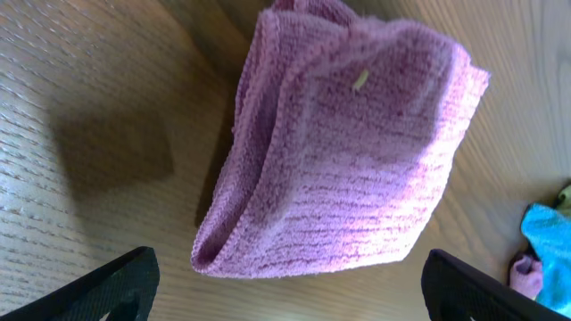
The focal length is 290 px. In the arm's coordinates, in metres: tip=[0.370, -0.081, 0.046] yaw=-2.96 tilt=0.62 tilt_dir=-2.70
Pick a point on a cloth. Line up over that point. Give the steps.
Cloth: at (334, 177)
Going straight down, the gripper lands at: (261, 241)
Offset right in the picture ≈ 0.034 m
Offset up in the picture ≈ 0.018 m
Picture right, in the arm's axes = (cos(yaw), sin(yaw)) = (cos(-2.96), sin(-2.96)) = (-0.984, -0.181)
Picture up, in the arm's axes = (-sin(yaw), cos(yaw)) = (0.181, -0.984)
Move = offset right * picture right + offset up * picture up = 0.034 * (-0.984, -0.181) + 0.018 * (0.181, -0.984) = (-0.030, -0.024) m
New position = tip + move = (0.370, -0.081) + (-0.030, -0.024) = (0.340, -0.105) m
Distance to move = sqrt((-0.030)^2 + (-0.024)^2) = 0.038 m
Already lined up (within 0.02 m)? 0.038 >= 0.02, so no
